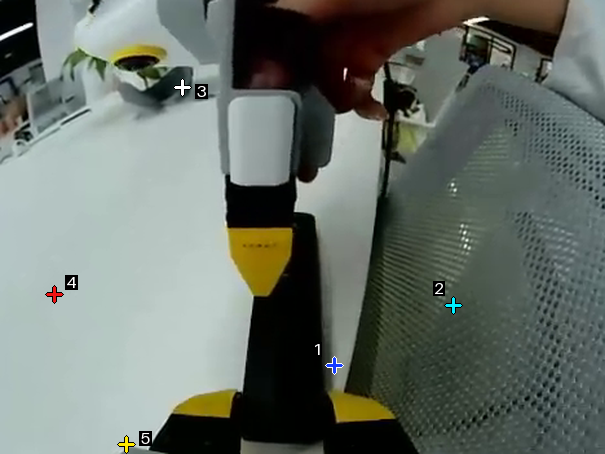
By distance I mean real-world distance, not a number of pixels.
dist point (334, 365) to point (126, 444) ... 12.4 cm
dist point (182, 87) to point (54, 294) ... 51.2 cm
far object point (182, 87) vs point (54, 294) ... point (182, 87)
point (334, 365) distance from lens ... 13.1 cm
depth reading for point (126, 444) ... 8.5 cm
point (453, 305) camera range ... 12.2 cm
